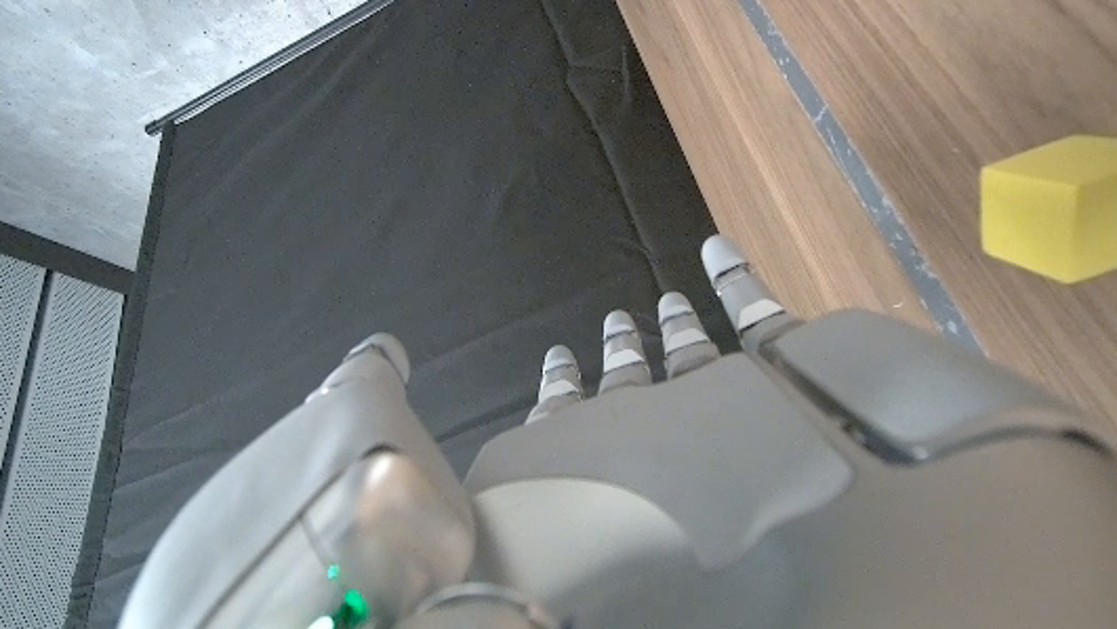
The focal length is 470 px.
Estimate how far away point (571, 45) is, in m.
0.683
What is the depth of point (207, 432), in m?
0.589
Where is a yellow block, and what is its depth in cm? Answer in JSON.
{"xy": [1086, 196], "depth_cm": 10.6}
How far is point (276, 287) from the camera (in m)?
0.661
